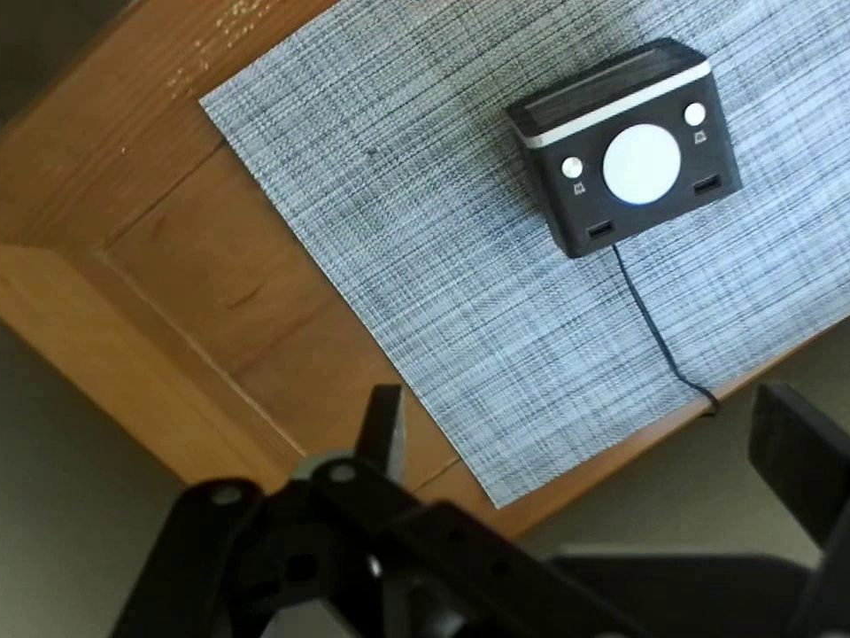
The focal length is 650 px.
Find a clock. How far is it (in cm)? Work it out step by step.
Position in the image: (631, 154)
Opposite edges: (534, 184), (721, 105)
Apparent size = sqrt((721 - 534)^2 + (184 - 105)^2) = 203 px
True size: about 9.9 cm
Distance = focal length * true size / apparent size = 650 * 9.9 / 203 = 31.7 cm
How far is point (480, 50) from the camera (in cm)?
37.5
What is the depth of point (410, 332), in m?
0.44
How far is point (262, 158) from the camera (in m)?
0.39
